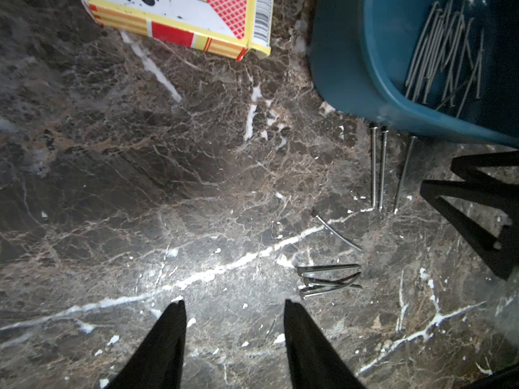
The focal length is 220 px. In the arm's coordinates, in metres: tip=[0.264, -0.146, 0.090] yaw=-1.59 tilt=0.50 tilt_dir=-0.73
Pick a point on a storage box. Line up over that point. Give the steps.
Storage box: pixel (225, 27)
Where the gripper would land: (202, 250)
Offset right in the picture: about 0.011 m
Offset up in the picture: about 0.139 m
Picture right, in the arm's axes = (cos(yaw), sin(yaw)) = (cos(-1.59), sin(-1.59)) = (-0.019, -1.000)
Picture up, in the arm's axes = (-sin(yaw), cos(yaw)) = (1.000, -0.019)
Move = offset right * picture right + offset up * picture up = 0.011 * (-0.019, -1.000) + 0.139 * (1.000, -0.019) = (0.139, -0.014) m
Goal = tip + move = (0.264, -0.146) + (0.139, -0.014) = (0.403, -0.160) m
Length of the move = sqrt(0.139^2 + (-0.014)^2) = 0.140 m
Already lined up (within 0.02 m)? 0.140 >= 0.02, so no
